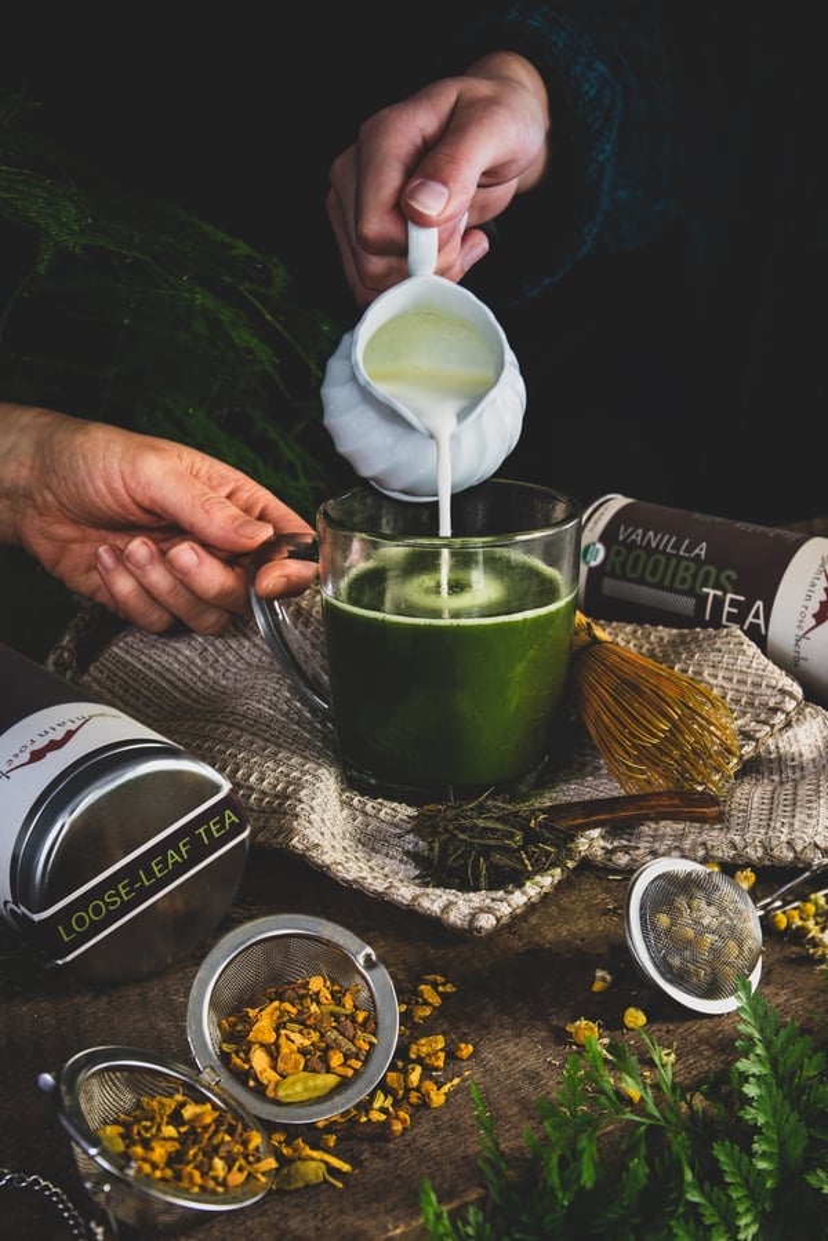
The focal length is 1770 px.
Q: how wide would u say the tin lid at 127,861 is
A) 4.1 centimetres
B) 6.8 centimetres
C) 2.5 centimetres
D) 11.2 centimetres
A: B) 6.8 centimetres
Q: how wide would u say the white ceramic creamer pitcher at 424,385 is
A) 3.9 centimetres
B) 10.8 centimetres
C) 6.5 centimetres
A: C) 6.5 centimetres
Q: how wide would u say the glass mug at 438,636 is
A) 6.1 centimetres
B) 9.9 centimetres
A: B) 9.9 centimetres
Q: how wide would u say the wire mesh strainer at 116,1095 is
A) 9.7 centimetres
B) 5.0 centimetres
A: B) 5.0 centimetres
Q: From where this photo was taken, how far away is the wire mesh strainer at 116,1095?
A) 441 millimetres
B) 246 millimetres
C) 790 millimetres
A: A) 441 millimetres
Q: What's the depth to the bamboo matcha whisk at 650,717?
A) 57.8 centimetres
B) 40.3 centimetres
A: A) 57.8 centimetres
